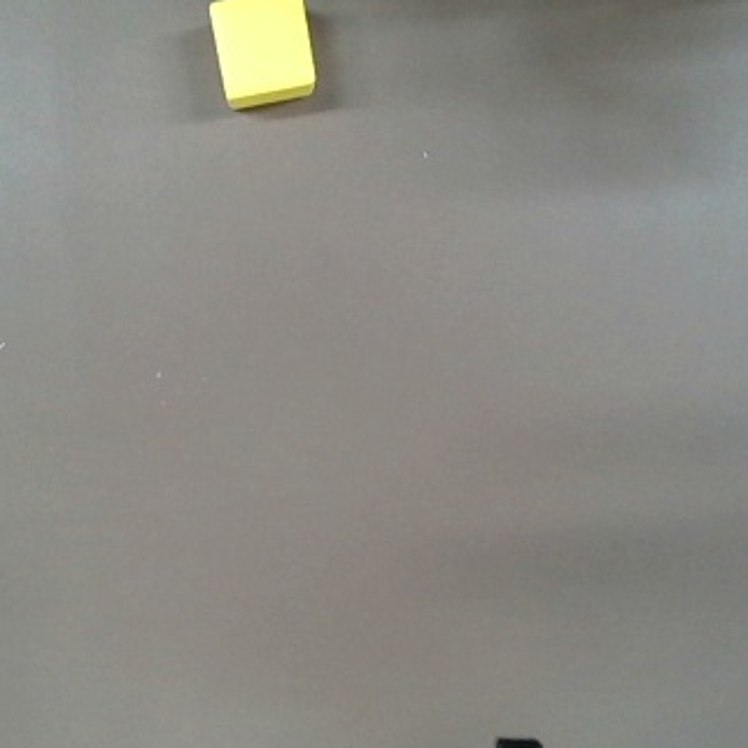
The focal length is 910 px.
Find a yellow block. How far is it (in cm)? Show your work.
Location: (262, 38)
Endpoints: (220, 57), (309, 39)
Size in the image = √((309 - 220)² + (57 - 39)²) = 91 px
Actual size ≈ 4.8 cm
Distance from the camera = focal length · actual size / size in the image = 910 · 4.8 / 91 = 48.0 cm
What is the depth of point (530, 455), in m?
0.581
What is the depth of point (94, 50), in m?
0.524
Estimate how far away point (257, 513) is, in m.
0.588
